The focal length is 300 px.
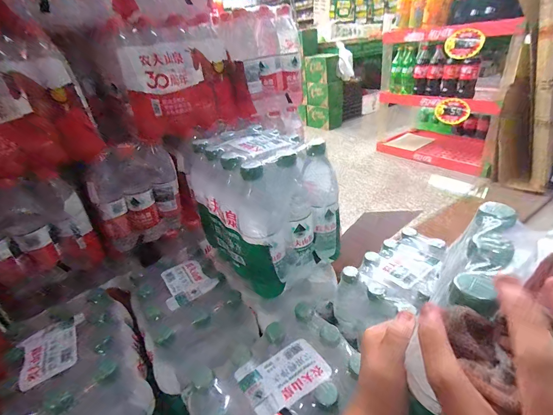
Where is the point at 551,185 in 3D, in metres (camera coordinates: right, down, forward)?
(1.480, -0.117, 1.592)

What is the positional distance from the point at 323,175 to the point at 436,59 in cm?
193.0

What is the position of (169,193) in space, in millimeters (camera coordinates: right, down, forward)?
(-258, -34, 716)

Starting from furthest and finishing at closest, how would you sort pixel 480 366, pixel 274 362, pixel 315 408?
pixel 274 362 > pixel 315 408 > pixel 480 366

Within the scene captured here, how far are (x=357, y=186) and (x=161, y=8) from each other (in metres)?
1.491

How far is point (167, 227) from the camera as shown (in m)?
0.750

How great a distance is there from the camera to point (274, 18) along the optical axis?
0.724m

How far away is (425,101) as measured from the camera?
2.089 m

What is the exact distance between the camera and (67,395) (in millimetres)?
388

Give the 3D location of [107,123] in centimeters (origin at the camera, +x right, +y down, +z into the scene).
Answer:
(-42.7, -21.2, 74.4)

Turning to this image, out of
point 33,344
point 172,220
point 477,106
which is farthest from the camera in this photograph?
point 477,106

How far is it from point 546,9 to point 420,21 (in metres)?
0.719

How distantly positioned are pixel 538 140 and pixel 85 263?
2.053m

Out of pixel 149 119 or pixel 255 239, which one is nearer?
pixel 255 239

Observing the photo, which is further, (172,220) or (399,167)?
(399,167)

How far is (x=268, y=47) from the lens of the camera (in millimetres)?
742

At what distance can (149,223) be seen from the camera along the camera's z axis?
2.315 feet

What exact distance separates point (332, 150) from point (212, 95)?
70.35 inches

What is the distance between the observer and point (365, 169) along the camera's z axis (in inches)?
84.78

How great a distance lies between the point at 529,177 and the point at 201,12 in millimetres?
1855

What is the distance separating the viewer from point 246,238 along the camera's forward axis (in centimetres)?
44.6

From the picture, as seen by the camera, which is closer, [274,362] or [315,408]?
[315,408]

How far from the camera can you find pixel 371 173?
81.94 inches
